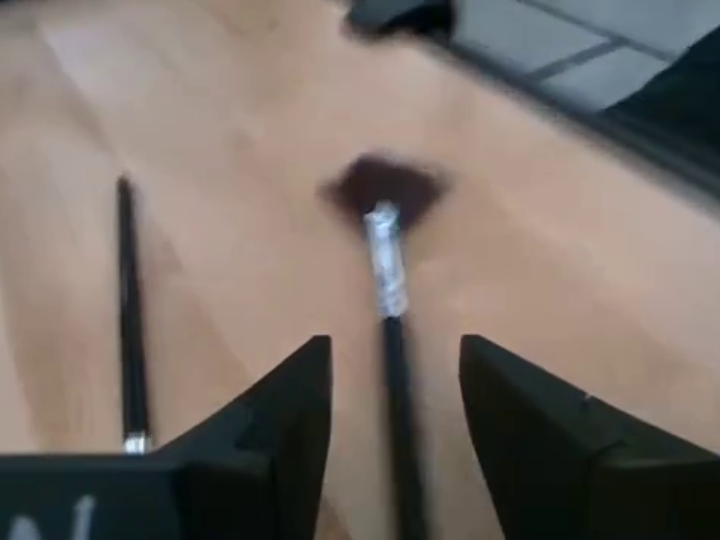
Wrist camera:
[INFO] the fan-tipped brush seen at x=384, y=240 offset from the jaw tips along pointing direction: 4.8 cm
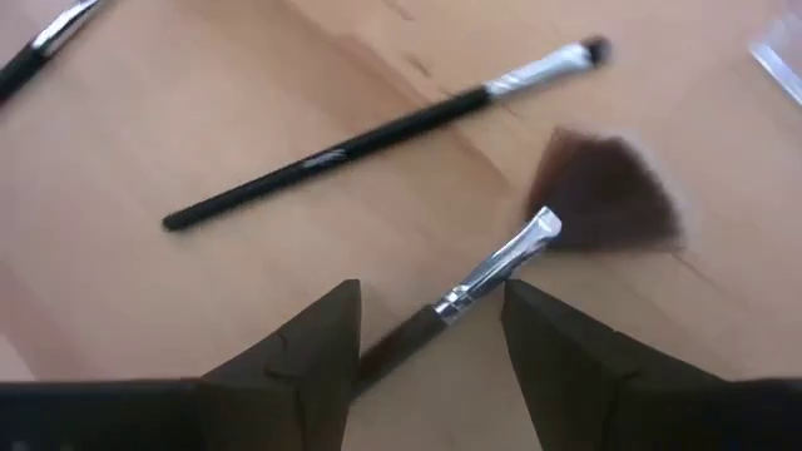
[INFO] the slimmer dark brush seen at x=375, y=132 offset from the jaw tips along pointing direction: 2.2 cm
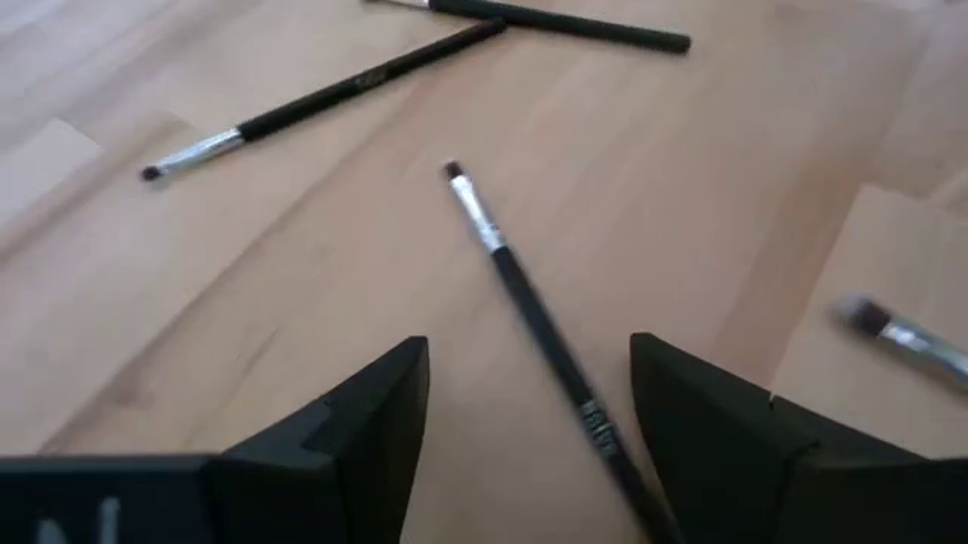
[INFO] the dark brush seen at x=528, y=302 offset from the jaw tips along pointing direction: 0.8 cm
